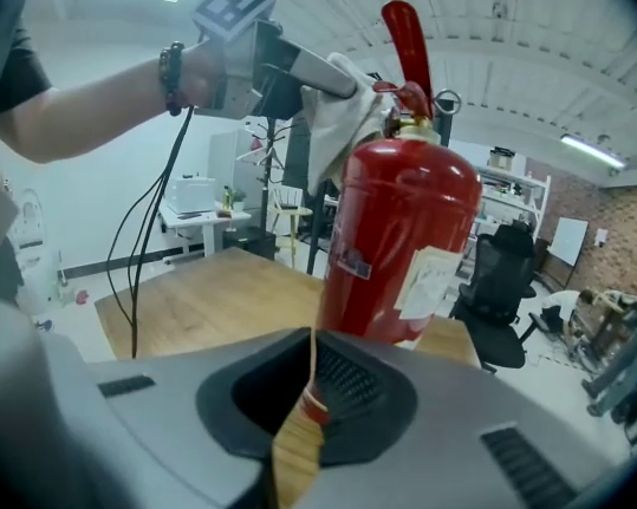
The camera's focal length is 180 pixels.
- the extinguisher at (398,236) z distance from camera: 114 millimetres
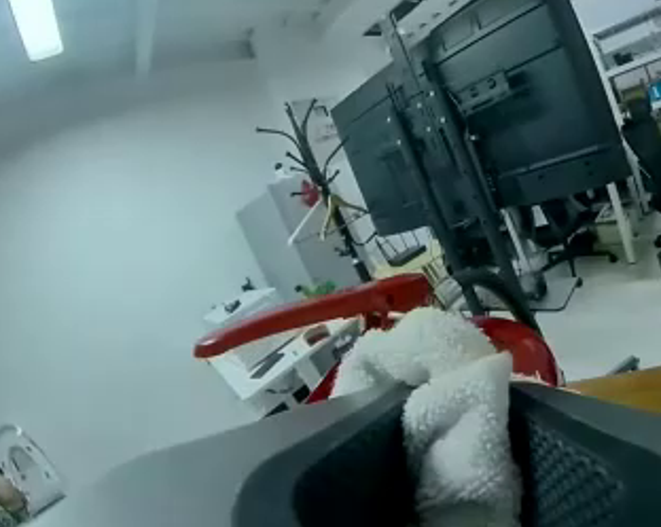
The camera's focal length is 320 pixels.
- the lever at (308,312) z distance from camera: 143 millimetres
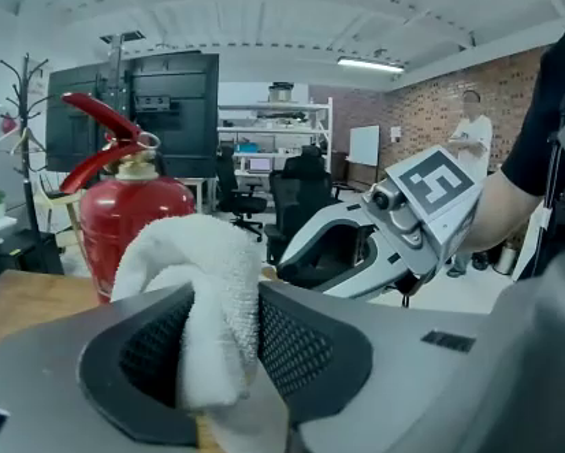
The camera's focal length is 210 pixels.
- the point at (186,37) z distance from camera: 2080 millimetres
